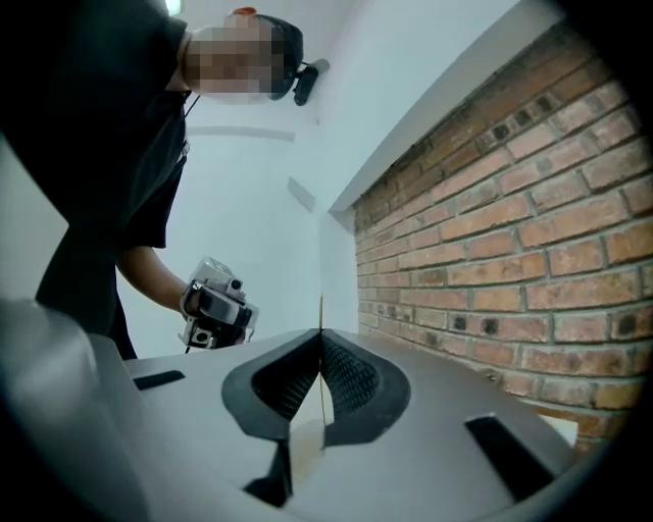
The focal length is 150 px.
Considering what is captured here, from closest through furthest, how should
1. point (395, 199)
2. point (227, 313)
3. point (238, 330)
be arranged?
point (227, 313) < point (238, 330) < point (395, 199)

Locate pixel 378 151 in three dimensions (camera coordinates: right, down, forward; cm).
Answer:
(16.2, -33.7, 41.5)

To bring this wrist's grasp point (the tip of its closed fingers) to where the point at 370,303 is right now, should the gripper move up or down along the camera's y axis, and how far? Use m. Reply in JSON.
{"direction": "down", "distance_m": 0.146}

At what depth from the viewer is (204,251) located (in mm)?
696

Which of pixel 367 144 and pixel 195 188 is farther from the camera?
pixel 195 188

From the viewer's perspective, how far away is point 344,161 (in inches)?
24.35

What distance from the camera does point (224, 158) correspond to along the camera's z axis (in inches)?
31.31

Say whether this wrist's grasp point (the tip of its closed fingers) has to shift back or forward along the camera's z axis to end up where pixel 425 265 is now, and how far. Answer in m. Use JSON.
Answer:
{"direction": "forward", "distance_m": 0.296}

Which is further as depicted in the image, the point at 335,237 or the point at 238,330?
the point at 335,237

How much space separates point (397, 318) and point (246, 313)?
49.2cm

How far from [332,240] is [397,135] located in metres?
0.54

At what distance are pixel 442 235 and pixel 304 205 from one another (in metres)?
0.73

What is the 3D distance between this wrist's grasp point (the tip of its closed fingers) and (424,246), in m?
0.43

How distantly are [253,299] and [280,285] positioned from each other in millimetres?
152

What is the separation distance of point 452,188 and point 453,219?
0.279 ft

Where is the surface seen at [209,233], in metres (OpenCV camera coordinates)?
(-0.633, -0.133, 0.716)

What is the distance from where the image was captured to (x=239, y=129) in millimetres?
851

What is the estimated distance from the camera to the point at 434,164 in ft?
1.18

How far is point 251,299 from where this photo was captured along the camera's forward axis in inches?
28.47

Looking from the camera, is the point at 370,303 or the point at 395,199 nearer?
the point at 395,199

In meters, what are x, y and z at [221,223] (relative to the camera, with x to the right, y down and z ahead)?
(-0.573, -0.190, 0.742)

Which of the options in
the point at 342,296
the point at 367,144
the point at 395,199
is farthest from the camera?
the point at 342,296

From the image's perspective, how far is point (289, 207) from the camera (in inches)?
33.69

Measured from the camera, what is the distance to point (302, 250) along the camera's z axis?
83.6cm

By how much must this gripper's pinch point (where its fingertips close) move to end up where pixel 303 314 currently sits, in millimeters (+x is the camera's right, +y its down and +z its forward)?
(-113, 241, 668)

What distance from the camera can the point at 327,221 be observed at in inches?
31.10

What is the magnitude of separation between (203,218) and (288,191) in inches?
20.33
